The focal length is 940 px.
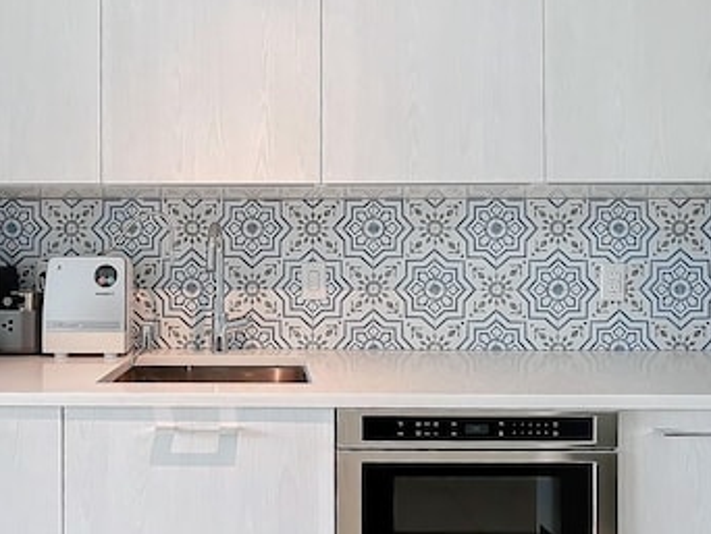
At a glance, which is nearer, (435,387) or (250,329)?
(435,387)

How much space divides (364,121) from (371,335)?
72 cm

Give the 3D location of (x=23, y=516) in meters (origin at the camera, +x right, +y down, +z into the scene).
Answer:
(-0.71, 0.54, 1.96)

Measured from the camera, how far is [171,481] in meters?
1.98

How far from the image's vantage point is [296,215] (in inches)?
112

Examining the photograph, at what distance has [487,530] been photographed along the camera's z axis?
2.06 meters

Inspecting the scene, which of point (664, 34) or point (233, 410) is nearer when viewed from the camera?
point (233, 410)

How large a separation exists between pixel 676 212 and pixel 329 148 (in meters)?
1.14

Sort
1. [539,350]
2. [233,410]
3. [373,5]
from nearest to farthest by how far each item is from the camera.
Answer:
[233,410], [373,5], [539,350]

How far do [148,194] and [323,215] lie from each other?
1.73 feet

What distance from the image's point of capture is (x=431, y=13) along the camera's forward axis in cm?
242

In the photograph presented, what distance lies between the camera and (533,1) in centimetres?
244

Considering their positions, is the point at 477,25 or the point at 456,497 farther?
the point at 477,25

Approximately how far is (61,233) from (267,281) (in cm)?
64

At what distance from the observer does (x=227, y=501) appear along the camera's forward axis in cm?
199

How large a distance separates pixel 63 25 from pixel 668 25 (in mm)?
1550

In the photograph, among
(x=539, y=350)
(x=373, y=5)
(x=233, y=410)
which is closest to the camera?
(x=233, y=410)

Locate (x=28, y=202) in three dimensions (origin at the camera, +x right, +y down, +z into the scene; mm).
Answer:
(-993, -196, 2766)

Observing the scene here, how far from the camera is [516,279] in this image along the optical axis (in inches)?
113

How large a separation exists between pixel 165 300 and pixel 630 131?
1393 millimetres

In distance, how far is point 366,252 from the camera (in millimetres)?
2845

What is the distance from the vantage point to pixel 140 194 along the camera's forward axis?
270cm

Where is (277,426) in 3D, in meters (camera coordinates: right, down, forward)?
(-0.17, 0.34, 2.00)
